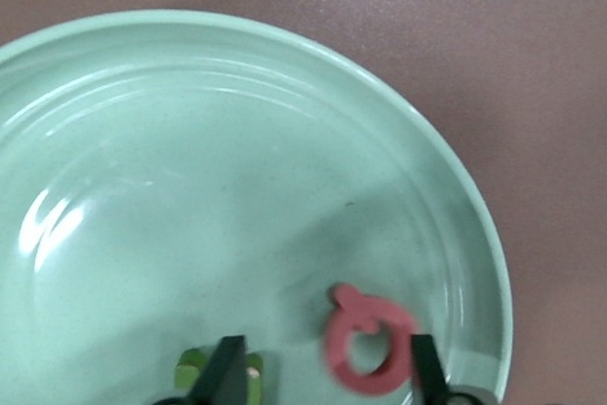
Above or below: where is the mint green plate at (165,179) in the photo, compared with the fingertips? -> Above.
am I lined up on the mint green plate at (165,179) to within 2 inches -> No.
